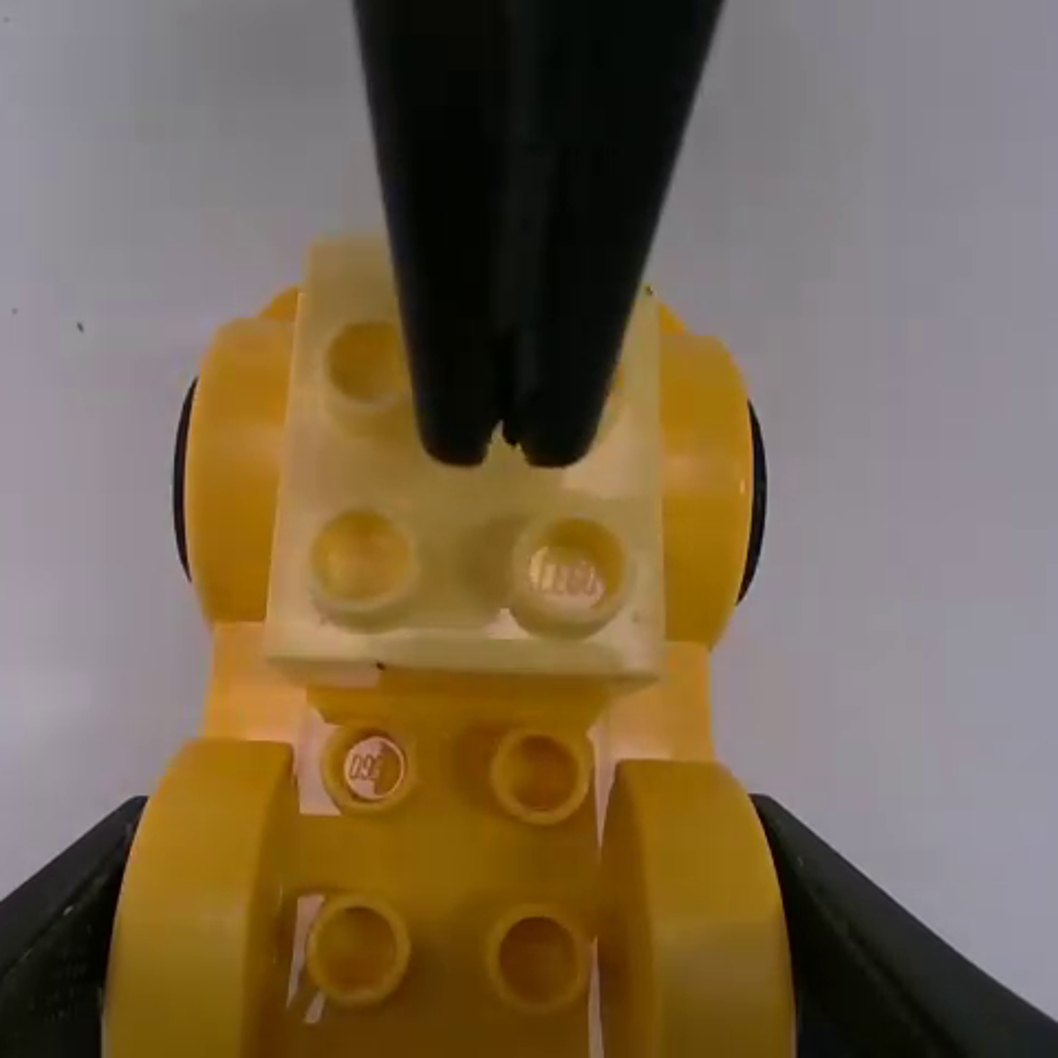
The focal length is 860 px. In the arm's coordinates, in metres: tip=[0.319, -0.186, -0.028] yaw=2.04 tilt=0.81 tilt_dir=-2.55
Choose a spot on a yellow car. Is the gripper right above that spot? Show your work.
Yellow car: at (446, 862)
Spot straight below the gripper: (445, 849)
Offset right in the image ≈ 0.003 m
Offset up in the image ≈ 0.000 m
Image right, in the arm's axes = (cos(yaw), sin(yaw)) = (cos(2.04), sin(2.04)) = (-0.452, 0.892)
Image up, in the arm's axes = (-sin(yaw), cos(yaw)) = (-0.892, -0.452)
Move = offset right × image right + offset up × image up = 0.003 × (-0.452, 0.892) + 0.000 × (-0.892, -0.452) = (-0.001, 0.003) m
New position = tip + move = (0.319, -0.186) + (-0.001, 0.003) = (0.318, -0.183) m
Distance to move = √((-0.001)² + 0.003²) = 0.003 m
Lined up (within 0.02 m)? 0.003 < 0.02, so yes
